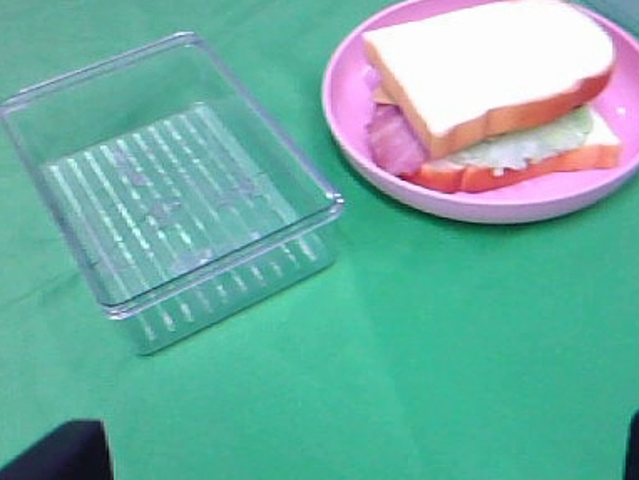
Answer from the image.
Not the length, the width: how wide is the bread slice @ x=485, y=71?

roughly 135 mm

